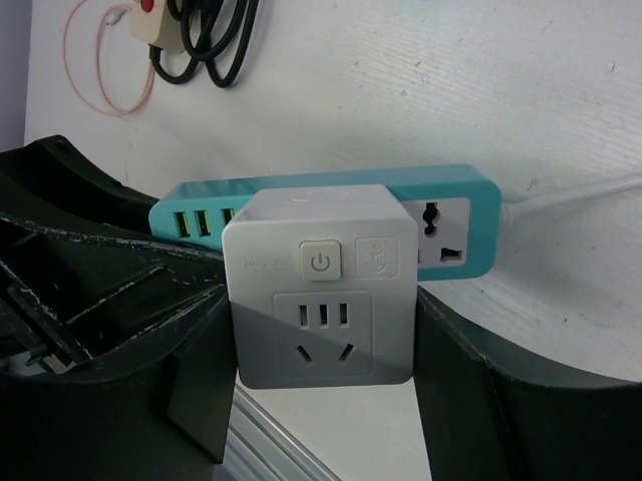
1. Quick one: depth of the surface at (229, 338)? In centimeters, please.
About 12.2 cm
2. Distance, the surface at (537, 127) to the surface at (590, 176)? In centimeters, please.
About 3.7 cm
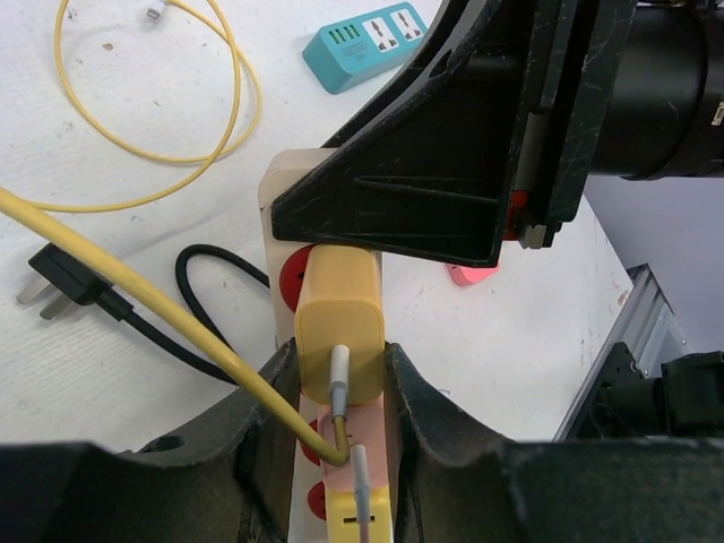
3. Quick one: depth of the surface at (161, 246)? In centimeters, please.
About 28.4 cm
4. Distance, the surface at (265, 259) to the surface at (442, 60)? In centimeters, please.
About 22.6 cm
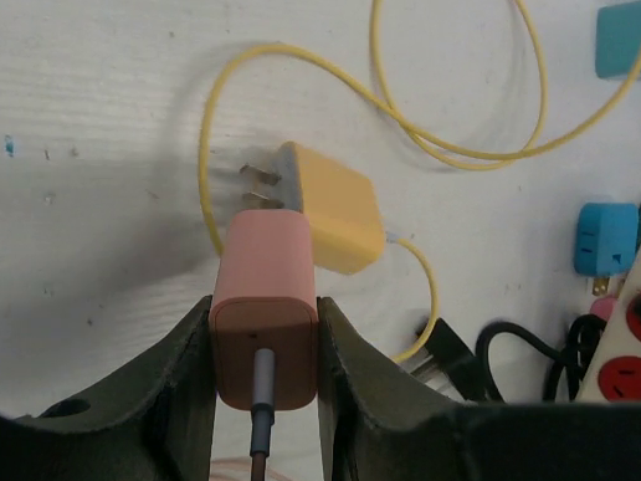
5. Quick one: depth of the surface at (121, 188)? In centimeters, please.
About 16.6 cm
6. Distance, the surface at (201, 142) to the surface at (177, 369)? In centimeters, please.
About 11.1 cm
